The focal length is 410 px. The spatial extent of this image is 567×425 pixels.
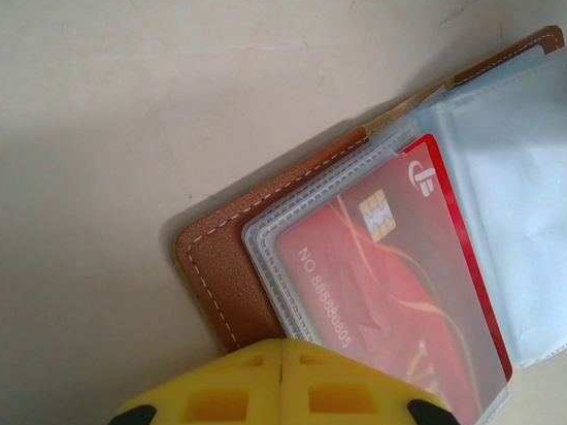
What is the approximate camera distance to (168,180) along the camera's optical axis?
77 millimetres

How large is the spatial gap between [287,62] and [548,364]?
17.1 centimetres

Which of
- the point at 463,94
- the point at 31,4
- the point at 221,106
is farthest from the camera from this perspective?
the point at 463,94

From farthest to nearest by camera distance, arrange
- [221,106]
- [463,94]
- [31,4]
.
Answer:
[463,94] → [221,106] → [31,4]

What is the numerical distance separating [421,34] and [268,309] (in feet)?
0.294

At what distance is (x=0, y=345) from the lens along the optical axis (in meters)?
0.063

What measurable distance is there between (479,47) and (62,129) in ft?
0.427

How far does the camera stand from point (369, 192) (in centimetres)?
9.4

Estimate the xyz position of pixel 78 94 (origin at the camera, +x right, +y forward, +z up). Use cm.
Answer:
(-3.5, 6.7, 2.0)

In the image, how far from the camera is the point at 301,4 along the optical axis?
9.3cm

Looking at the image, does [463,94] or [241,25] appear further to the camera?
[463,94]

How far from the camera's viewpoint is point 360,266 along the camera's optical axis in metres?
0.093

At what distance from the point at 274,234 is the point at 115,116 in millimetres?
38

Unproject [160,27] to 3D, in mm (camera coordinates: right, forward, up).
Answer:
(-23, 75, 35)

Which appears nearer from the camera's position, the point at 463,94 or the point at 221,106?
the point at 221,106

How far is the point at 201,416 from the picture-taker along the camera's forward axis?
69 millimetres

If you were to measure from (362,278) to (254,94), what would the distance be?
0.156 feet

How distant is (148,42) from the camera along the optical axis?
0.241 feet

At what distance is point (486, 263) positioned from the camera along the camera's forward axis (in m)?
0.121

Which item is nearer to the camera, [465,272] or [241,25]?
[241,25]

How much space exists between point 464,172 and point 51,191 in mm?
101

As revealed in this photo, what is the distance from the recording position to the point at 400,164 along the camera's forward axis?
0.331 feet

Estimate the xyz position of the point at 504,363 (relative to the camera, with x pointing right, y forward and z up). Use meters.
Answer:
(0.071, 0.131, -0.048)
